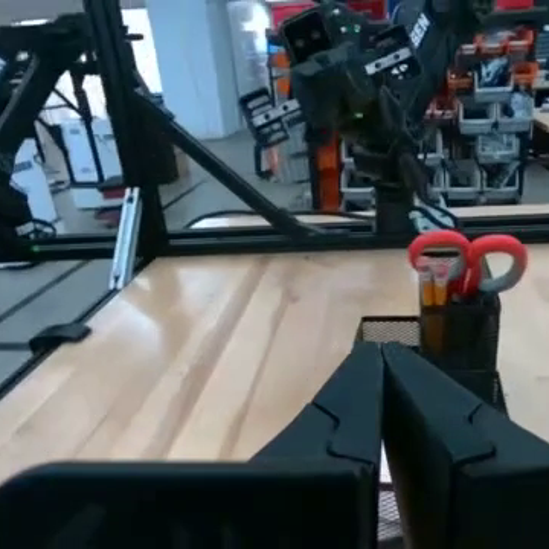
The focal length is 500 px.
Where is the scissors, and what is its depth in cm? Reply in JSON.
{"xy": [436, 246], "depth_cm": 30.1}
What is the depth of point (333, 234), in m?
0.711
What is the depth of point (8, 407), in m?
0.435
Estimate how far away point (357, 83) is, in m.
0.463
